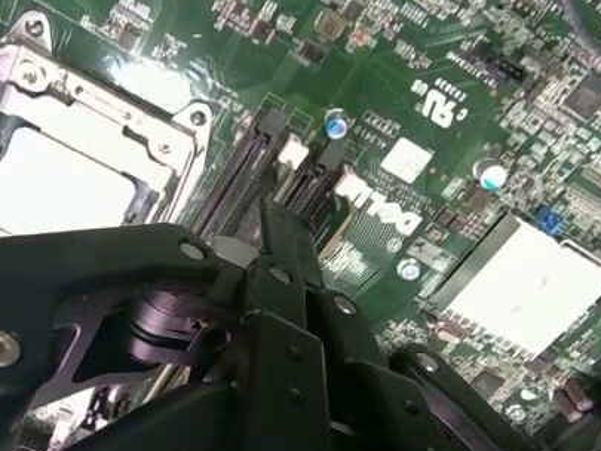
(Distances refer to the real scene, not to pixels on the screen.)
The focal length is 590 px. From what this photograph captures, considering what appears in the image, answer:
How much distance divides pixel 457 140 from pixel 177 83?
0.092 metres

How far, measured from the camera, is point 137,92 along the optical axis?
0.606 ft

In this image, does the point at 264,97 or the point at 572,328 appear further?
the point at 572,328

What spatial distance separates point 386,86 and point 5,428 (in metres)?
0.154

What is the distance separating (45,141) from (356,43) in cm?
10.2

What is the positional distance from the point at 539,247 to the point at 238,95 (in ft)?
0.375

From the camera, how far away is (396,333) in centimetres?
23.3

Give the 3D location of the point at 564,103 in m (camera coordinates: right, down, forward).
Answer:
(0.082, -0.038, 0.196)

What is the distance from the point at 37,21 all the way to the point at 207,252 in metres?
0.104

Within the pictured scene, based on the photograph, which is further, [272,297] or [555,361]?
[555,361]

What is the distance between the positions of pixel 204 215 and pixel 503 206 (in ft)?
0.339

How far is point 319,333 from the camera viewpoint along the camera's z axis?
0.123 metres

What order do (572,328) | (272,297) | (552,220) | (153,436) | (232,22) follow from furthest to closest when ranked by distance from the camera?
(572,328)
(552,220)
(232,22)
(272,297)
(153,436)

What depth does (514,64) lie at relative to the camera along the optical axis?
18.3cm

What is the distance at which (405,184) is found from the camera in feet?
0.674

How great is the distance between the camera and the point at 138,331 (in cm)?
10.7

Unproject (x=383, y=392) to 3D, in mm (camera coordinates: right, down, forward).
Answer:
(14, 28, 98)

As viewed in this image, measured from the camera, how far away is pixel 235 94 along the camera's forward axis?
188mm

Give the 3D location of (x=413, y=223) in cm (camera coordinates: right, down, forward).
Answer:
(3.9, 0.0, 21.2)

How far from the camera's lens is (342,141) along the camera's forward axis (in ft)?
0.636

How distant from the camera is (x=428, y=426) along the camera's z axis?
0.094m

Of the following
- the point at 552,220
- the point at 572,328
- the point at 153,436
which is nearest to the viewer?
the point at 153,436
